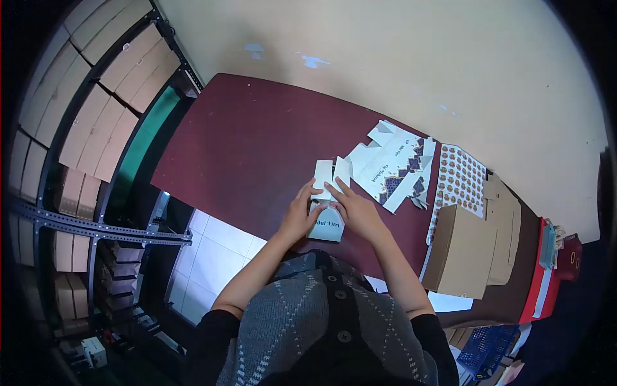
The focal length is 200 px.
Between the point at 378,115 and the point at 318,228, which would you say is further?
the point at 378,115

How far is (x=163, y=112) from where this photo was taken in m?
0.977

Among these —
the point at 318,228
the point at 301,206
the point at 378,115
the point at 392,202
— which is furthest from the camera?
the point at 378,115

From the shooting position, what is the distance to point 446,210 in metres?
0.593

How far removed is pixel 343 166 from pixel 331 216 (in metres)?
0.159

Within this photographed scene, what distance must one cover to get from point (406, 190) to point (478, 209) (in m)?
0.414

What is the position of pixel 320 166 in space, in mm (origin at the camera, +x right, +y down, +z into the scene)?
(25, -83, 561)

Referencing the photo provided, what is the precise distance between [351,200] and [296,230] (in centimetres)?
14.1

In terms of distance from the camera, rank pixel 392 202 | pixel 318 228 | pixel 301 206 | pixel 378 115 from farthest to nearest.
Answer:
pixel 378 115 > pixel 392 202 > pixel 318 228 > pixel 301 206

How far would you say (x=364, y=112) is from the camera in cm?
76.4

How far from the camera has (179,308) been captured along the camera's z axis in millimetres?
1200

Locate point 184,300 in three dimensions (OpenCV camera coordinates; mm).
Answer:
(-1080, 883, 1231)

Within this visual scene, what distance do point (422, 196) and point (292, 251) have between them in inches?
20.94

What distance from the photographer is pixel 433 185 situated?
70.3 cm

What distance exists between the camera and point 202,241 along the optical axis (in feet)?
4.530

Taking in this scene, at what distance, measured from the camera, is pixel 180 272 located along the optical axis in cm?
127.6

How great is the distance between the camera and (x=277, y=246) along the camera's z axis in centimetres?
42.0

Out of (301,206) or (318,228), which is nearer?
(301,206)

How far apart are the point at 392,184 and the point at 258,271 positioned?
547 mm

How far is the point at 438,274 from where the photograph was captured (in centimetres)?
49.9

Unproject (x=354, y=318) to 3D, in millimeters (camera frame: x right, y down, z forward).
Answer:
(62, 176, 241)

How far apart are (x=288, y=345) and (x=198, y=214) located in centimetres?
156.7
